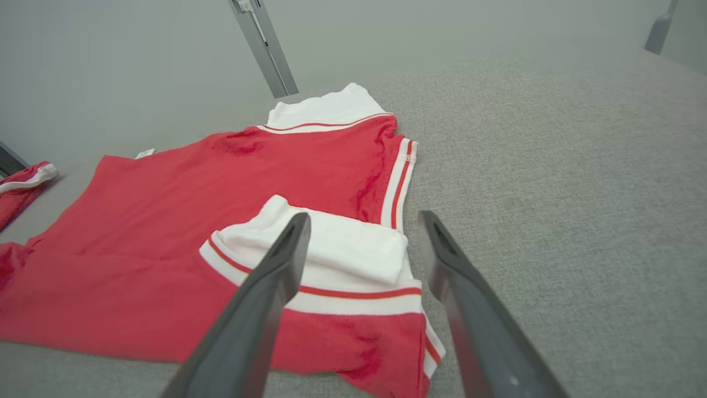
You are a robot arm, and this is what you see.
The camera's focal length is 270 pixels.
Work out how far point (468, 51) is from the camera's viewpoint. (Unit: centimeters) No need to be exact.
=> Approximately 69 cm
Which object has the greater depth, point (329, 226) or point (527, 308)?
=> Point (329, 226)
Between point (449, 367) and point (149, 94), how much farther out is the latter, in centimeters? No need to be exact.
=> Approximately 64 cm
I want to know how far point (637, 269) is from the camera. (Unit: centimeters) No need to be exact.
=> Approximately 14 cm
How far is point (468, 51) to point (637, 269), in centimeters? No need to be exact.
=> Approximately 70 cm
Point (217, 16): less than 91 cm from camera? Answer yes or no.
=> Yes
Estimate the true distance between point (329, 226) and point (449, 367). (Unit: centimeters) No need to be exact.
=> Approximately 10 cm
